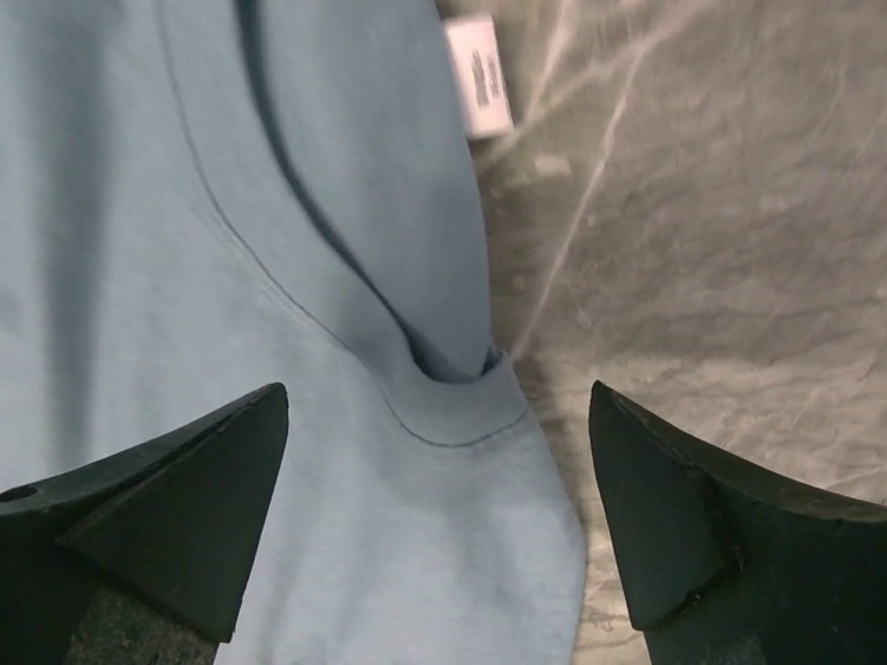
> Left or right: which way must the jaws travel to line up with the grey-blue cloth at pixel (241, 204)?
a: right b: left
b
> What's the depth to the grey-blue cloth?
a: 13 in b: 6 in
b
